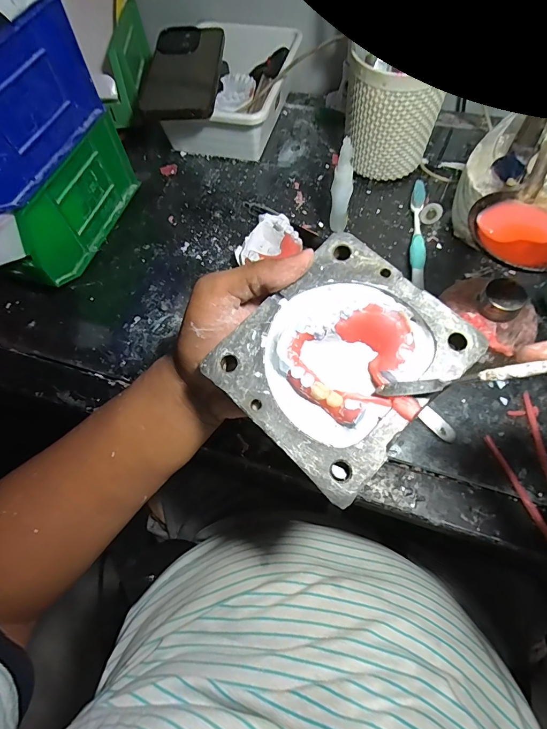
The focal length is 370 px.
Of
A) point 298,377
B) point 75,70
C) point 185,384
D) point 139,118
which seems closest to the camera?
point 298,377

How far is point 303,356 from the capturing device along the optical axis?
0.732ft

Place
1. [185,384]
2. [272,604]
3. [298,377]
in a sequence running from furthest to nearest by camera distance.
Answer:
[272,604], [185,384], [298,377]

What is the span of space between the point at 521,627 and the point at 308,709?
0.292m

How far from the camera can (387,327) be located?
21.5cm

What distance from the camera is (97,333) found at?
1.136 ft

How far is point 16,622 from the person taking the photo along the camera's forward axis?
0.276m

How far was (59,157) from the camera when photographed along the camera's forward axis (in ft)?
1.046

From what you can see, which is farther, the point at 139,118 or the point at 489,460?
the point at 139,118

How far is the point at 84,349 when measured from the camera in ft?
1.118

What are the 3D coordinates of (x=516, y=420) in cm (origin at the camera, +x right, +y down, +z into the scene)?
(19.2, 4.4, 29.2)

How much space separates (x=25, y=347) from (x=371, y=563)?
1.198 feet

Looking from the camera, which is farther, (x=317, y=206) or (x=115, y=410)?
(x=317, y=206)

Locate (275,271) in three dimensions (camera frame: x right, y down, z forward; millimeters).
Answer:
(1, -55, 216)

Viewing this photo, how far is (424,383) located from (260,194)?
310 millimetres

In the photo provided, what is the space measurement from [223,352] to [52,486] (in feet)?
0.510

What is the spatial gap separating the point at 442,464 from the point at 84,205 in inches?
15.73

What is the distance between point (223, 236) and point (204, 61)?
0.202 m

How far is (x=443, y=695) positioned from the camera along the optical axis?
0.772 ft

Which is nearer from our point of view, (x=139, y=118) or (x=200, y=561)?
(x=200, y=561)

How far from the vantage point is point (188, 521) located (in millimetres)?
430

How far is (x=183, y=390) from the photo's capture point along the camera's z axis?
24.9cm

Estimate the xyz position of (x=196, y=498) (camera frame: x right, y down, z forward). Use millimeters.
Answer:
(-91, 158, 438)
